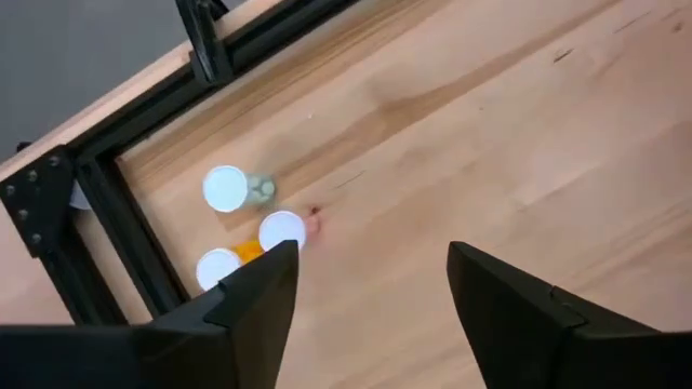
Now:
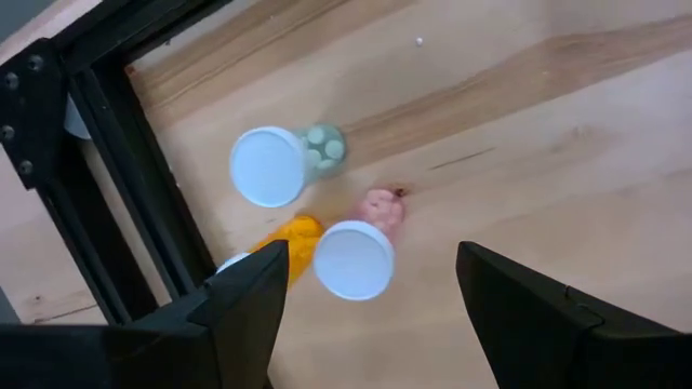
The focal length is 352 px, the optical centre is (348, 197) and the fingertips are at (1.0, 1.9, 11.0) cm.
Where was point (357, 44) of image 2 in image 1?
[273, 123]
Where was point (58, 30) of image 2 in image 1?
[72, 138]
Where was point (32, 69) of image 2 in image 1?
[51, 165]
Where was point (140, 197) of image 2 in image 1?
[130, 246]
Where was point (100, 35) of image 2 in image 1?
[102, 138]
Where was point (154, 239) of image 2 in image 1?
[141, 276]
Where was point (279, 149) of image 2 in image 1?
[234, 177]
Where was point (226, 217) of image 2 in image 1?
[195, 254]
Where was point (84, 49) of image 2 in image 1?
[90, 148]
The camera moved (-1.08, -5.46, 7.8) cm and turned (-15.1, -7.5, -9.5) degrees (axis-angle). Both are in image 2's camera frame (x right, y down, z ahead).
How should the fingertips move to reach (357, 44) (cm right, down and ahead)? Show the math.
Match in image 1: (273, 123)
Lens distortion: small
Corrected for the turn = (273, 123) rotated by (15.1, 7.5, 9.5) degrees = (337, 12)
Shift in y = 12 - 44 = -32 px
Pixels from centre = 12 - 197 = -185 px
Depth = (focal length · move down - pixels from centre · move ahead) / shift = (352 · (-5.46) - (-185) · 7.8) / (-32) = (-1921.92 - (-1443)) / (-32) = -478.92 / (-32) = 15.0 cm
Right of the camera = (x - centre x) · depth / focal length = (357 - 348) · 15.0 / 352 = 0.4 cm
Down from the camera = (y - centre y) · depth / focal length = (44 - 197) · 15.0 / 352 = -6.5 cm
From the fingertips = (right, down, depth) - fingertips = (0.4, -6.5, 15.0) - (1.0, 1.9, 11.0) = (-0.6, -8.4, 4.0) cm
Between the fingers? no
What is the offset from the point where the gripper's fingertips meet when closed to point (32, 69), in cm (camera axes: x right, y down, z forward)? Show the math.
Match in image 1: (51, 165)
Lens distortion: small
Corrected for the turn = (51, 165) rotated by (15.1, 7.5, 9.5) degrees = (120, 30)
Shift in x = 120 - 32 = 88 px
Pixels from centre = 120 - 348 = -228 px
Depth = (focal length · move right - pixels from centre · move ahead) / shift = (352 · (-1.08) - (-228) · 7.8) / 88 = (-380.16 - (-1778.4)) / 88 = 1398.24 / 88 = 15.9 cm
Right of the camera ≈ -14.4 cm
Down from the camera ≈ -5.9 cm
From the fingertips = (right, down, depth) - fingertips = (-14.4, -5.9, 15.9) - (1.0, 1.9, 11.0) = (-15.4, -7.8, 4.9) cm
Between the fingers? no
